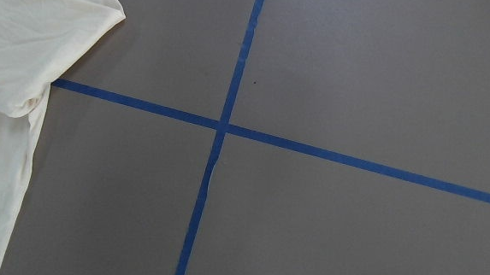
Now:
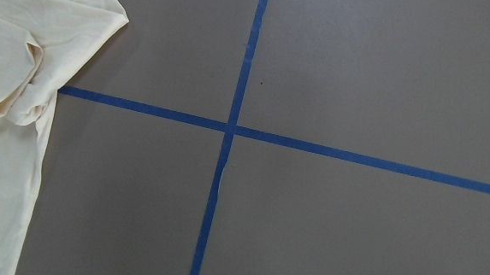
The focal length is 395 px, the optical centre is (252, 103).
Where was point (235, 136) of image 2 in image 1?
[227, 134]
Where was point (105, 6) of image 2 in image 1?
[103, 1]
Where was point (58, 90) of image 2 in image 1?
[51, 83]
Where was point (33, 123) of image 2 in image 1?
[26, 115]
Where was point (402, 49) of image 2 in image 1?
[395, 54]
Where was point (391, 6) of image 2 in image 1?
[385, 11]
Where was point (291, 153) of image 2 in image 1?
[281, 153]
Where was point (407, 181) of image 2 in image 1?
[396, 184]
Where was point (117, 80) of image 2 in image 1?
[111, 75]
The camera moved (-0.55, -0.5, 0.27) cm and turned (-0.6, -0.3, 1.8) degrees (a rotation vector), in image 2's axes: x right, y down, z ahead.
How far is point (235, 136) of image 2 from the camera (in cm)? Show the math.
Match in image 1: (227, 134)
Lens distortion: small
Corrected for the turn = (227, 134) rotated by (0.6, 0.3, -1.8) degrees = (230, 131)
Shift in x = 230 - 235 = -5 px, too small to triangulate
Estimated depth ≈ 42.4 cm
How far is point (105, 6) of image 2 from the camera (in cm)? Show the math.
Match in image 1: (103, 1)
Lens distortion: small
Corrected for the turn = (103, 1) rotated by (0.6, 0.3, -1.8) degrees = (102, 1)
Shift in y = 1 - 6 = -5 px, too small to triangulate
Estimated depth ≈ 44.6 cm
